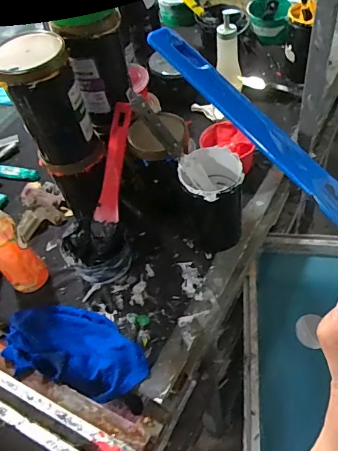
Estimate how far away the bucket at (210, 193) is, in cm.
72.9
